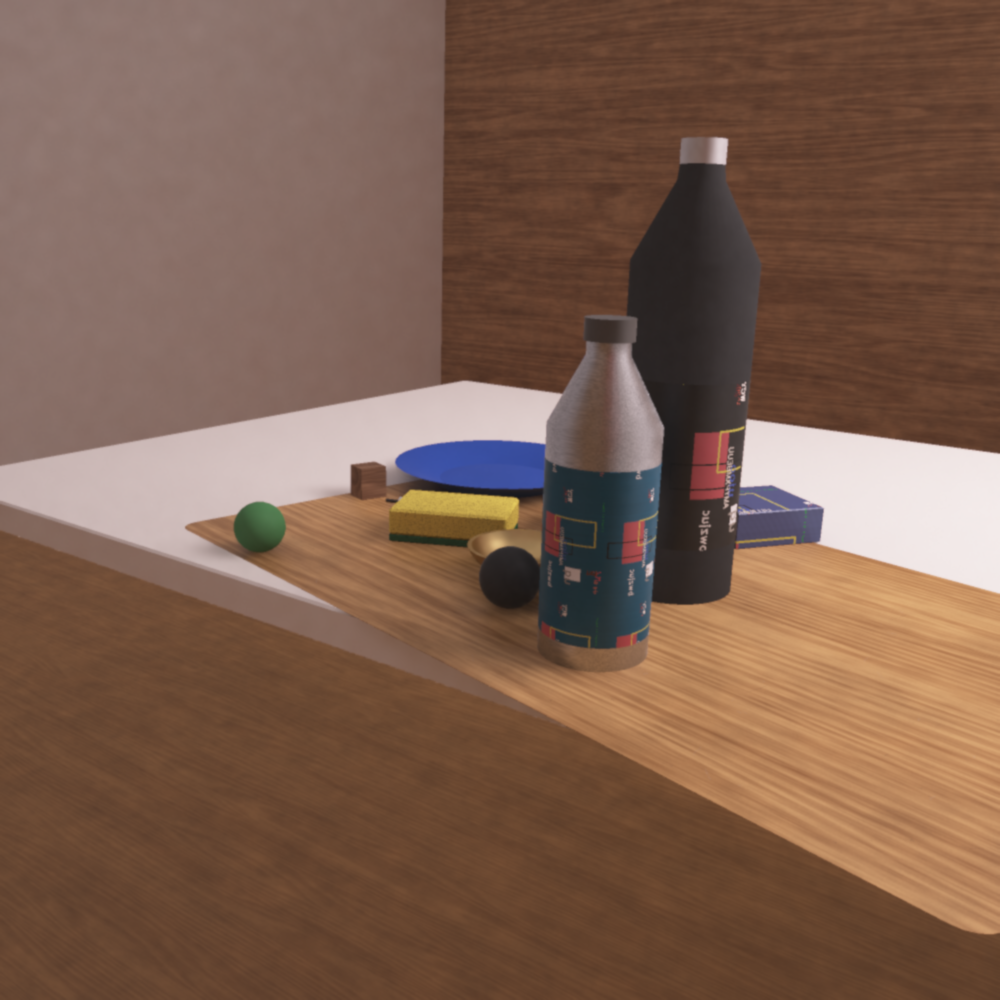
Query: Given the bottle at (696, 368) and the ball at (259, 527), return the one farther from the camera.
Result: The farther one is the ball.
Query: depth of the sponge at (449, 517)
A rough figure will do.
Result: I'd estimate 0.8 m.
Query: From this vantage point, how far off is point (809, 232)? A rough figure will do.
Result: About 3.7 m.
Query: Any idea how far the bottle at (696, 368) is from the ball at (259, 527)? A rough figure will do.
Result: Somewhere around 0.3 m.
Query: Looking at this photo, what's the depth of point (315, 978)? A rough figure will do.
Result: Around 1.2 m.
